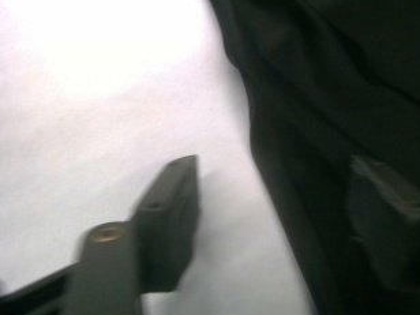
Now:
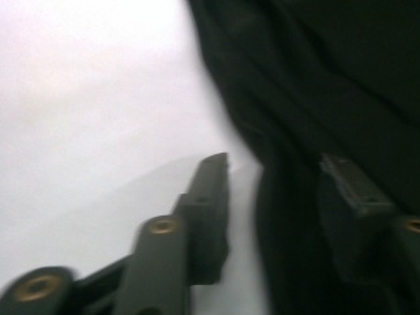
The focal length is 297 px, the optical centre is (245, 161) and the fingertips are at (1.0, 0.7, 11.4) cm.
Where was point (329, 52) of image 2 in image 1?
[368, 61]
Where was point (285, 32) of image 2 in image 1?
[320, 43]
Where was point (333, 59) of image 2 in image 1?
[373, 68]
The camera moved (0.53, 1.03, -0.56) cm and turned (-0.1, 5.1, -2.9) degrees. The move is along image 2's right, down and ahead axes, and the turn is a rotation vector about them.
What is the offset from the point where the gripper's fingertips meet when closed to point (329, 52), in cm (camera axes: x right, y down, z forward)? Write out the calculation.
Match in image 1: (368, 61)
Lens distortion: small
Corrected for the turn = (368, 61) rotated by (0.1, -5.1, 2.9) degrees = (343, 69)
Parallax in y = 69 − 52 = 17 px
Pixels from centre = 69 − 161 = -92 px
Depth = (focal length × move down − pixels from centre × move ahead) ÷ parallax = (297 × 1.03 − (-92) × (-0.56)) ÷ 17 = (305.91 − 51.52) ÷ 17 = 254.39 ÷ 17 = 15.0 cm
Right of the camera = (x − centre x) × depth ÷ focal length = (329 − 245) × 15.0 ÷ 297 = 4.2 cm
Down from the camera = (y − centre y) × depth ÷ focal length = (52 − 161) × 15.0 ÷ 297 = -5.5 cm
From the fingertips = (right, down, depth) − fingertips = (4.2, -5.5, 15.0) − (1.0, 0.7, 11.4) = (3.2, -6.2, 3.6) cm
Between the fingers? no
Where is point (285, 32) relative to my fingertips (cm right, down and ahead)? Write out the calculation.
Match in image 1: (320, 43)
Lens distortion: small
Corrected for the turn = (320, 43) rotated by (0.1, -5.1, 2.9) degrees = (298, 48)
Parallax in y = 48 − 32 = 16 px
Pixels from centre = 48 − 161 = -113 px
Depth = (focal length × move down − pixels from centre × move ahead) ÷ parallax = (297 × 1.03 − (-113) × (-0.56)) ÷ 16 = (305.91 − 63.28) ÷ 16 = 242.63 ÷ 16 = 15.2 cm
Right of the camera = (x − centre x) × depth ÷ focal length = (285 − 245) × 15.2 ÷ 297 = 2.0 cm
Down from the camera = (y − centre y) × depth ÷ focal length = (32 − 161) × 15.2 ÷ 297 = -6.6 cm
From the fingertips = (right, down, depth) − fingertips = (2.0, -6.6, 15.2) − (1.0, 0.7, 11.4) = (1.0, -7.3, 3.8) cm
Between the fingers? no
